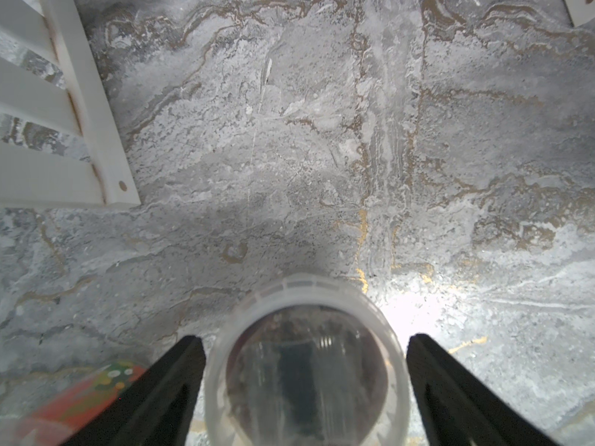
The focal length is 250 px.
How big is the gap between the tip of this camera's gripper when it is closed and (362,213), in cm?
7.6

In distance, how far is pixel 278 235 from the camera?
0.14 meters

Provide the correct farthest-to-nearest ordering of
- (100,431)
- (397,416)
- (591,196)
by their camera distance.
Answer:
1. (591,196)
2. (397,416)
3. (100,431)

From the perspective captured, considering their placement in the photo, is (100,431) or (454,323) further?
(454,323)

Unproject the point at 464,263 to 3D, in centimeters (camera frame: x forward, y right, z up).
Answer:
(14.3, 9.7, -2.2)

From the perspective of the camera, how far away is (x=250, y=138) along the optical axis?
14.2 cm

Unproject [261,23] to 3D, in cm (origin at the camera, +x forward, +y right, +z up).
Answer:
(13.9, -2.1, 10.8)

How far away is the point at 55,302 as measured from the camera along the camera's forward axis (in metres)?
0.15

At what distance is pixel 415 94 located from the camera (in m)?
0.14

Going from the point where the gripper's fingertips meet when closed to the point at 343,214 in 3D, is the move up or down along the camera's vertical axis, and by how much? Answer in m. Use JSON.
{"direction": "up", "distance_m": 0.050}

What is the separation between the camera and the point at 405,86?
0.14m

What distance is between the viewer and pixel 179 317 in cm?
14.8

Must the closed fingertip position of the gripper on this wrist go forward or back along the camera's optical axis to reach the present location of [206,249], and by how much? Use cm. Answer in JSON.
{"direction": "forward", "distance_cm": 4.8}

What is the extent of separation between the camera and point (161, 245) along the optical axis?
14.6cm

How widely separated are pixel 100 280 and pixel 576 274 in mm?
275

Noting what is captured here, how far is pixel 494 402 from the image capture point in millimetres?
62

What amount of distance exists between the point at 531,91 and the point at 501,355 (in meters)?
0.15

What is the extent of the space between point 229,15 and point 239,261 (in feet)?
0.43

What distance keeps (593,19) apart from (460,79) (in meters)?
0.09

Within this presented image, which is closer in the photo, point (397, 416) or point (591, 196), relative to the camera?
point (397, 416)

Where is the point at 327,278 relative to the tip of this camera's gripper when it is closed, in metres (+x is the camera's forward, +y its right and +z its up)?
(0.048, 0.014, 0.016)

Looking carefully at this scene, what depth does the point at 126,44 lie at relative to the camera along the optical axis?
14.1 centimetres

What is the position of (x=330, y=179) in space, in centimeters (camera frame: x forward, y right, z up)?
(14.3, 1.9, 2.4)

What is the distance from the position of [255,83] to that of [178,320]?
0.13 metres

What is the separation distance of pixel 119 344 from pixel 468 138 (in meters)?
0.23

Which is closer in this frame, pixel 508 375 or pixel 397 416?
pixel 397 416

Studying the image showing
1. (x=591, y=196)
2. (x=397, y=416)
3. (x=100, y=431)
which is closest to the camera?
(x=100, y=431)
